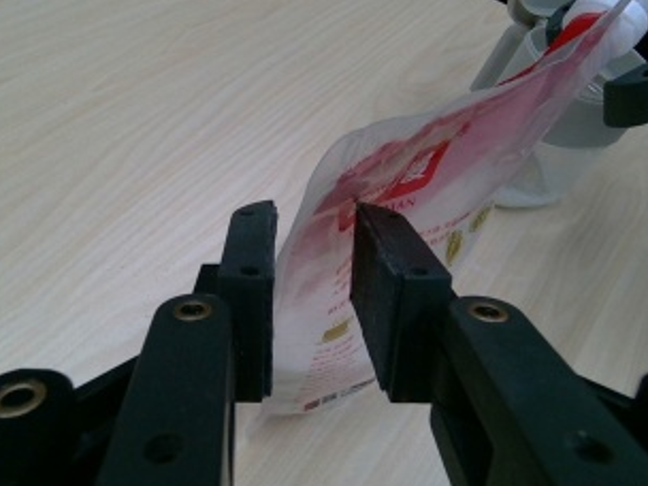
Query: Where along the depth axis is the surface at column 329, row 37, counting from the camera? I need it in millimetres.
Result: 443 millimetres
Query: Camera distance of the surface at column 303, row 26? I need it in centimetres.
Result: 44.7 centimetres
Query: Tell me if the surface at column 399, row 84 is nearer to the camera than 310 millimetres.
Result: no
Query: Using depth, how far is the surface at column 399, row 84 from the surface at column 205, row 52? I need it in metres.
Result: 0.174 metres
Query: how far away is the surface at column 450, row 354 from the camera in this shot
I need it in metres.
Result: 0.075 metres
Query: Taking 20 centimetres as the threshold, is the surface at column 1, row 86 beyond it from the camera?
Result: yes
